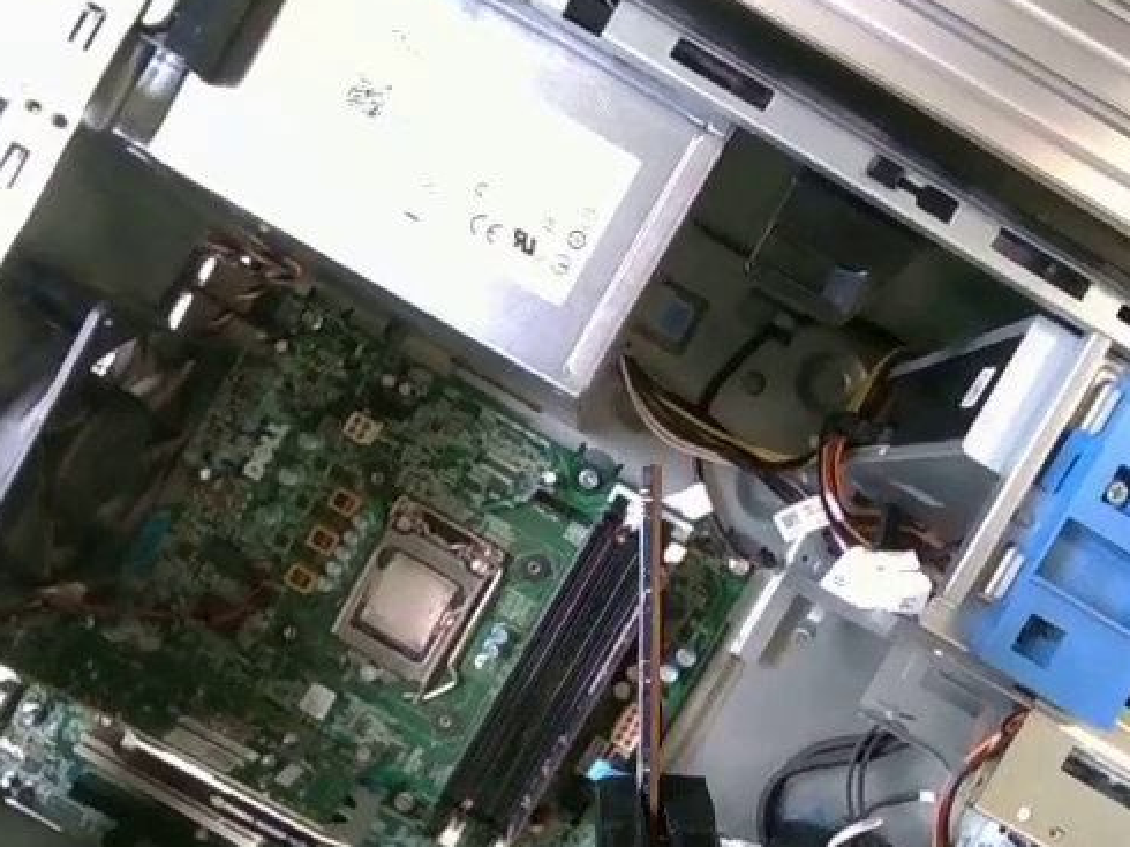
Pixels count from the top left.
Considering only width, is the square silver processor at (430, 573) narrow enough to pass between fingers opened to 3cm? No
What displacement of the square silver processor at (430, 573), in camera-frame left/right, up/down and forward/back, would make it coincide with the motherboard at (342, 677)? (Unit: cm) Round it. left 4 / down 4 / forward 1
